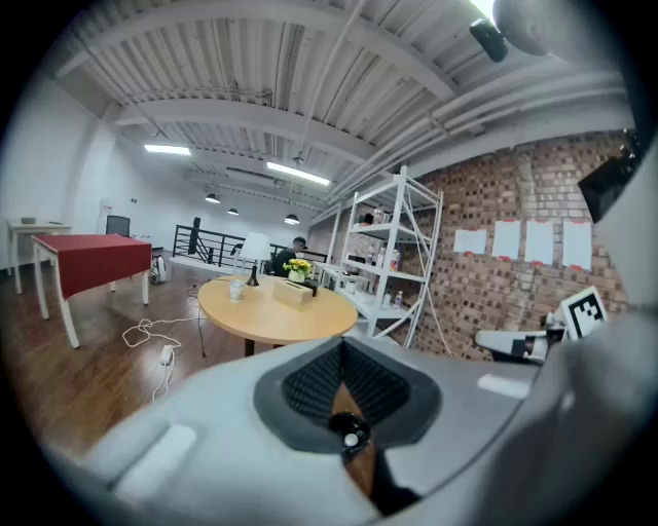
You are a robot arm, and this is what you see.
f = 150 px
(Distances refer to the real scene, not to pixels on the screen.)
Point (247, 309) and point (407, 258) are 6 feet apart.
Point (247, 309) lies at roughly 2 feet from the camera.
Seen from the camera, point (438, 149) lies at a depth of 5 feet.
